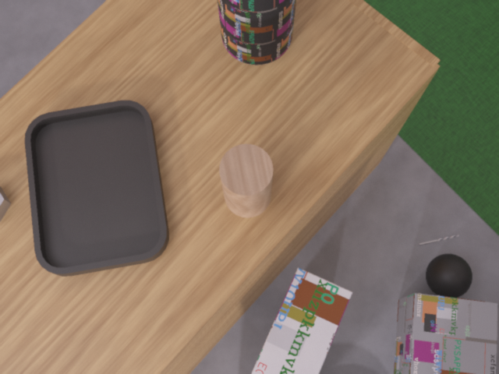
closest to cam between the tray at (95, 188) and the ball at (448, 276)? Tell me briefly. Closer: the tray
closest to cam between the point at (422, 314) and the point at (267, 223)? Tell me briefly. Closer: the point at (267, 223)
closest to cam between the point at (17, 71) and the cylinder at (246, 180)? Tell me briefly. Closer: the cylinder at (246, 180)
closest to cam between the point at (405, 369) and the point at (44, 253)? Tell me briefly. Closer: the point at (44, 253)
Give the depth of the point at (95, 43) relative to the camera. Report lengths in cm. Tell me briefly. Estimated at 60.3 cm.
